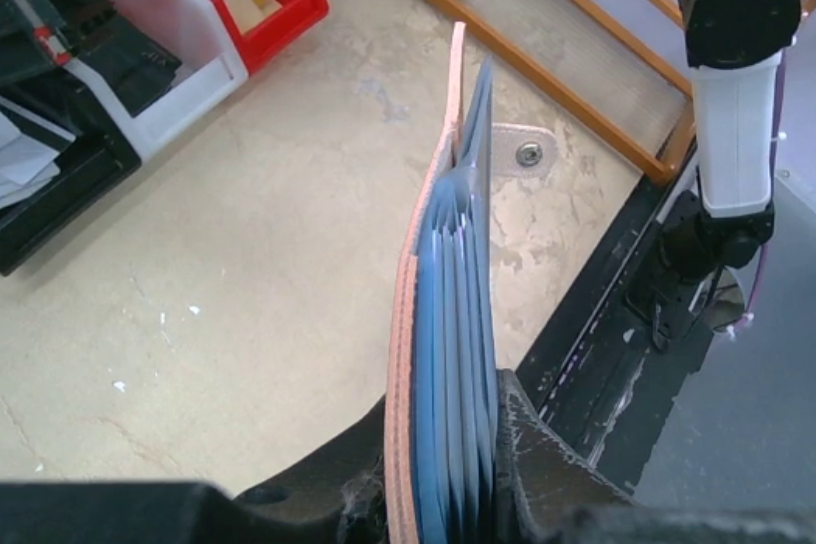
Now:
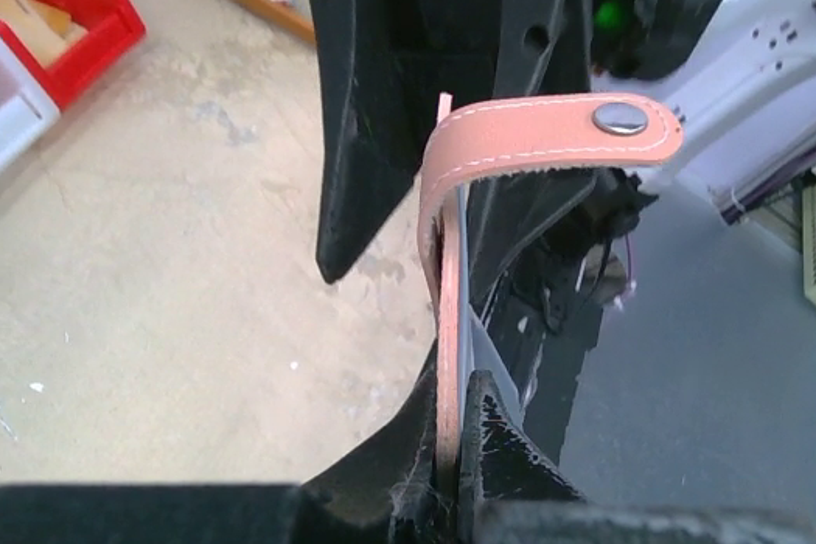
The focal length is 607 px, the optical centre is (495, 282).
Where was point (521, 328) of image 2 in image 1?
[626, 339]
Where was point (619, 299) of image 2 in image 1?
[732, 327]
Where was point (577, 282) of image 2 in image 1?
[691, 302]
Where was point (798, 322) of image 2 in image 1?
out of view
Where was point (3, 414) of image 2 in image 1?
[166, 327]
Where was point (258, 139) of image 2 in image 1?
[409, 118]
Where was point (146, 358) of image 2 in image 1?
[283, 302]
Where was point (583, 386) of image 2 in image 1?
[678, 408]
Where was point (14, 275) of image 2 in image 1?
[191, 211]
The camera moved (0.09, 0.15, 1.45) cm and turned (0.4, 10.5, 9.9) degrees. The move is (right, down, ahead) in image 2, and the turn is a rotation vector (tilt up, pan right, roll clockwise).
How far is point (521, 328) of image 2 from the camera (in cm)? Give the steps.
Match in image 1: (626, 339)
Lens distortion: small
Without the rotation = (626, 339) rotated by (-0.4, -10.5, -9.9) degrees = (521, 329)
Shift in y = 329 - 328 = 1 px, too small to triangulate
Depth ≈ 60.8 cm
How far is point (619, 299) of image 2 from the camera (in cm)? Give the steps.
Match in image 1: (732, 327)
Lens distortion: small
Without the rotation = (732, 327) rotated by (-0.4, -10.5, -9.9) degrees = (616, 299)
Shift in x = 616 - 619 = -3 px, too small to triangulate
Depth ≈ 70.3 cm
